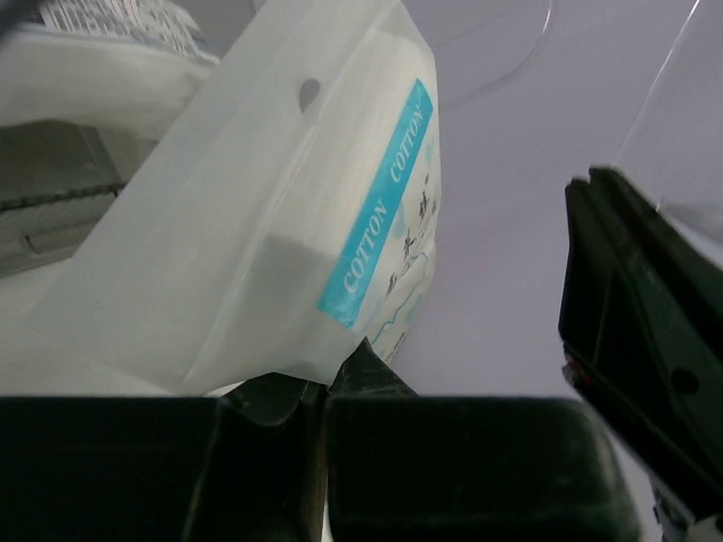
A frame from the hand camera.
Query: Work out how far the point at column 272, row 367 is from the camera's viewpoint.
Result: 3.8 in
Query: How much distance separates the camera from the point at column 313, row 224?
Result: 3.8 in
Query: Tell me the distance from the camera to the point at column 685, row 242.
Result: 6.2 in
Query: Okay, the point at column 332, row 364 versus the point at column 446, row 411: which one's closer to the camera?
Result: The point at column 446, row 411
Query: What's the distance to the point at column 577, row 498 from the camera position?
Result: 1.2 in
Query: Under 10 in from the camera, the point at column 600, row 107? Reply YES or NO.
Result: NO
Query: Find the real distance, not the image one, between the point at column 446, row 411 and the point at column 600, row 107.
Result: 26.4 in
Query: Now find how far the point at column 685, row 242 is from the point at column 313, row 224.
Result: 5.6 in
